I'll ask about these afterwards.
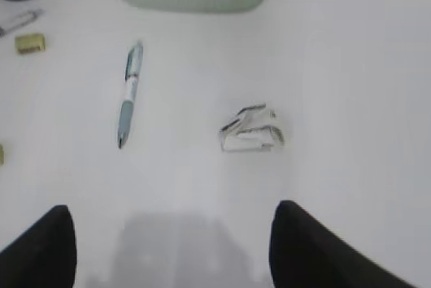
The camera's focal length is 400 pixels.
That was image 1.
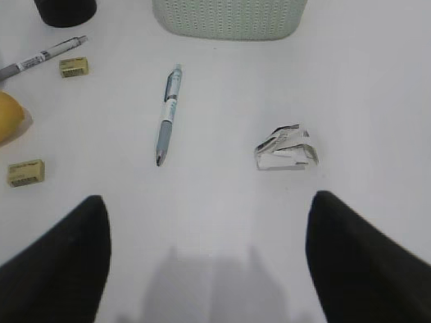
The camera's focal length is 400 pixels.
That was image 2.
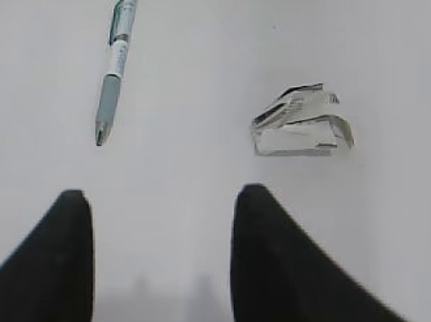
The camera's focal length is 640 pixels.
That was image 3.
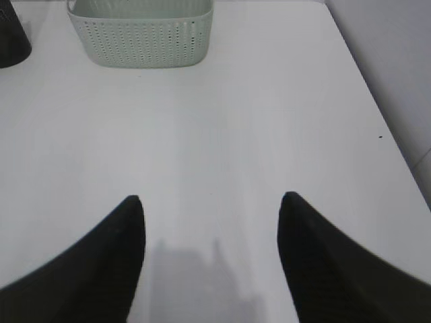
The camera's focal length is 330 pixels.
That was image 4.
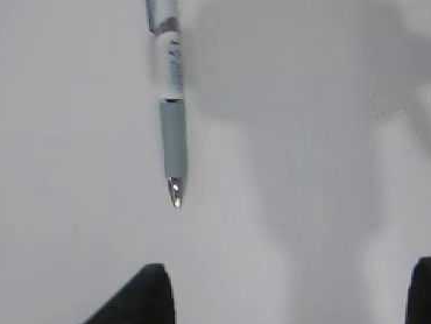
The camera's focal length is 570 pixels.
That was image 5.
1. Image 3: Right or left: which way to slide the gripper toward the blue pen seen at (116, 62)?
left
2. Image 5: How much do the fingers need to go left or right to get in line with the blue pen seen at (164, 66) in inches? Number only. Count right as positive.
-2.3
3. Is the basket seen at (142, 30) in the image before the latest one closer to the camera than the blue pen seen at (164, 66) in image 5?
no
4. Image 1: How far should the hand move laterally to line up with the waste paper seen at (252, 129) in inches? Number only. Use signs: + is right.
+3.1
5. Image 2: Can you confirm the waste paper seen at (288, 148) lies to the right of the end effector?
yes
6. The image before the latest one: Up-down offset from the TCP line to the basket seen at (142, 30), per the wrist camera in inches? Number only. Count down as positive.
-1.3
